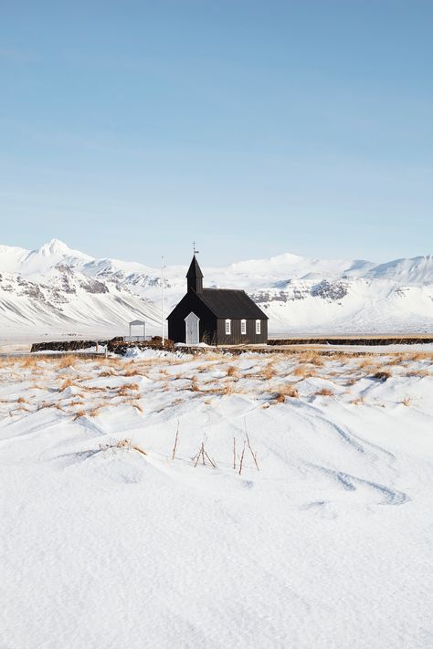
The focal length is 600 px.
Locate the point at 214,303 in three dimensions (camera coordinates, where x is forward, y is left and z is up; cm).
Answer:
(5200, 20, 184)

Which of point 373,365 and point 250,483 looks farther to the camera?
point 373,365

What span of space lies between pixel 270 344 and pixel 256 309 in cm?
347

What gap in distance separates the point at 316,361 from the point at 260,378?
311 cm

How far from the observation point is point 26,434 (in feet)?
24.6

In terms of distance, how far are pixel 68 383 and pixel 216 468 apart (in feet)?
17.9

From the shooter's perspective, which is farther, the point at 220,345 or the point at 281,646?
the point at 220,345

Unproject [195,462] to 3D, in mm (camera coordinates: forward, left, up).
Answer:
(6375, 220, -1477)

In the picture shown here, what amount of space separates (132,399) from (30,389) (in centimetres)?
263

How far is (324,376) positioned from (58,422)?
560cm

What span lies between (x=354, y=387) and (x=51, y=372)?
7.22 metres

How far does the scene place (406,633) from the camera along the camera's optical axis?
3086mm

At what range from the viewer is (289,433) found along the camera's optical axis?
7289 mm

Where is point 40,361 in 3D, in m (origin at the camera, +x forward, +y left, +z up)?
(17.19, 5.08, -1.05)

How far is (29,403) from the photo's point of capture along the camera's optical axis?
9758 millimetres

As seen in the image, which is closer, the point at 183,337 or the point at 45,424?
the point at 45,424

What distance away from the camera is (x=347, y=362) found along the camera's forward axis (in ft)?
44.8

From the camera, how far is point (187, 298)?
5250cm

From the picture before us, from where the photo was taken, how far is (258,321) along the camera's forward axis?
178ft

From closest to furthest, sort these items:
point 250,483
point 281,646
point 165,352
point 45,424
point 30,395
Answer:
1. point 281,646
2. point 250,483
3. point 45,424
4. point 30,395
5. point 165,352

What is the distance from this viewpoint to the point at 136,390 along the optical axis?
10.5m

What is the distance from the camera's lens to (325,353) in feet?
85.2

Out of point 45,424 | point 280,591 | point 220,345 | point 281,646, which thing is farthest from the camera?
point 220,345
